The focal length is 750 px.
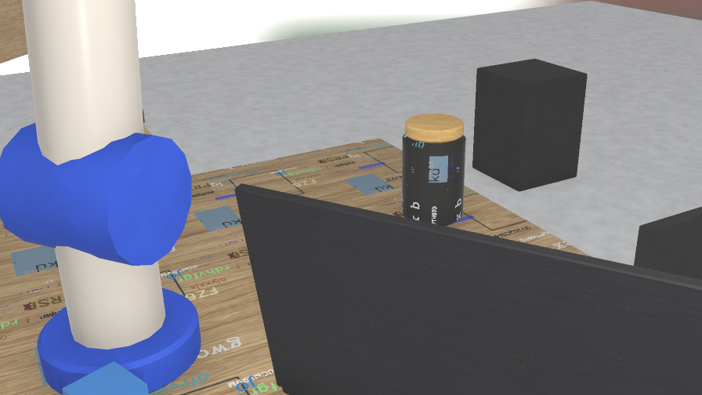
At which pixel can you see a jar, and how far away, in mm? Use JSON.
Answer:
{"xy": [433, 168], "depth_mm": 867}

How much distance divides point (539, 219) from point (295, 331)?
2031mm

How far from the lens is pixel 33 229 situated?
23.13 inches

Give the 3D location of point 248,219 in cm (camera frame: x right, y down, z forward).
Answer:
(-7.2, 1.5, 52.8)

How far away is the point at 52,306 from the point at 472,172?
2.269 metres

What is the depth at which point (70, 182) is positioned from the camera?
1.829 ft

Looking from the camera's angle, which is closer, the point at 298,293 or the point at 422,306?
the point at 422,306

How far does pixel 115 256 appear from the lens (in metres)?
0.571

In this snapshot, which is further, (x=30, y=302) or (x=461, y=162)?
(x=461, y=162)

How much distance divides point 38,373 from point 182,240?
26.4 cm

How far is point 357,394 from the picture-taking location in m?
0.572

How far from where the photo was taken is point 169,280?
79.9 cm

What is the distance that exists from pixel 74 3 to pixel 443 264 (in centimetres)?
31.5

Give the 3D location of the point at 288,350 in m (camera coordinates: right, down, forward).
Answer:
(-0.049, 0.119, 0.586)

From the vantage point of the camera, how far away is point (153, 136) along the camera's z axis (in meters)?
0.580

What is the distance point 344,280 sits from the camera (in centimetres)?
51.3

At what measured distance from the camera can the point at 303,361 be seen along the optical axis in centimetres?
58.4

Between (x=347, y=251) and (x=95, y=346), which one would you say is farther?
(x=95, y=346)
